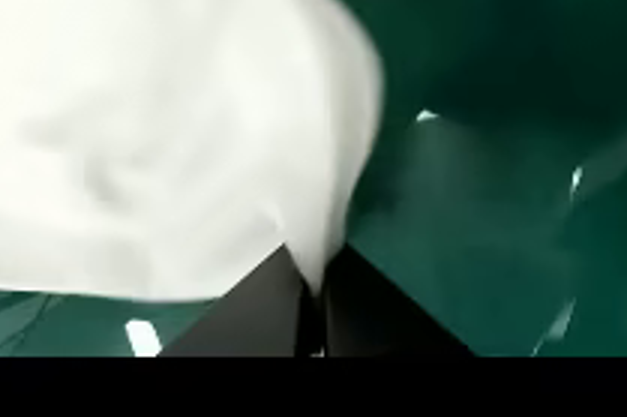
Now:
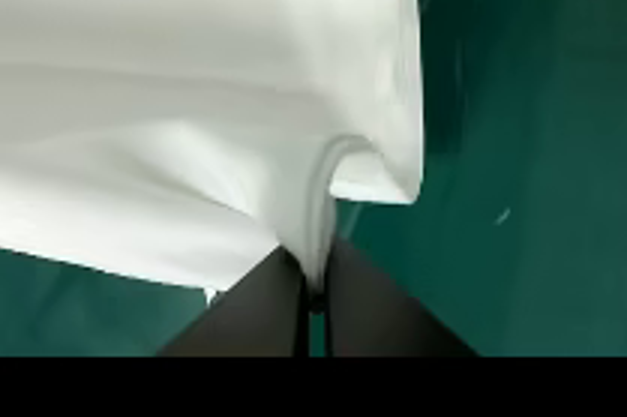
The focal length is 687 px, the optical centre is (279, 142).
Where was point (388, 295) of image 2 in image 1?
on the gripper
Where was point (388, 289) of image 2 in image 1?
on the gripper
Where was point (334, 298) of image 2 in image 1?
on the gripper
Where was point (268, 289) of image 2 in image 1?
on the gripper
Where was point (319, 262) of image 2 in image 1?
on the gripper
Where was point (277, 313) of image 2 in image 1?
on the gripper
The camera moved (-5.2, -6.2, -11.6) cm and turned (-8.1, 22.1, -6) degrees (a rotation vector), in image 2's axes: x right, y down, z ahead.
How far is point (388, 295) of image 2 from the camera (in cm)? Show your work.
In image 1: it moves with the camera, so can't triangulate
Estimated depth ≈ 12.5 cm
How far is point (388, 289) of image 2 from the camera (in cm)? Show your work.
In image 1: it moves with the camera, so can't triangulate
Estimated depth ≈ 12.8 cm
